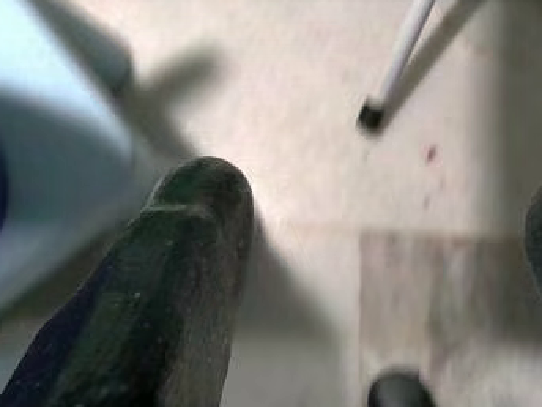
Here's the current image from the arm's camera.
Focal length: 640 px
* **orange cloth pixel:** Not in view
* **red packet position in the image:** Not visible
* **pixel of the floor:** (x=309, y=126)
